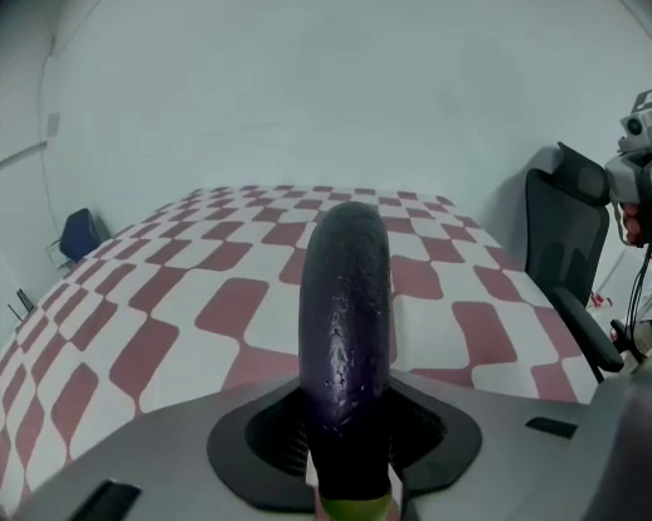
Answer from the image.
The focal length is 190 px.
Depth-wise, which is further back, the spot at pixel (292,350) or the spot at pixel (199,224)?
Answer:
spot at pixel (199,224)
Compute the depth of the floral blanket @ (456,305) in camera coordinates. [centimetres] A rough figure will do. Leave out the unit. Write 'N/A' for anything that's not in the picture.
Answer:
N/A
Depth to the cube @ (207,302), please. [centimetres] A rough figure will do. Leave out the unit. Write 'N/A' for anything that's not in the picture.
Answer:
N/A
Find a long dark purple eggplant. Give the pixel, then the depth in centimetres. Write 'N/A' for anything that's not in the picture.
Answer:
(345,330), 7 cm
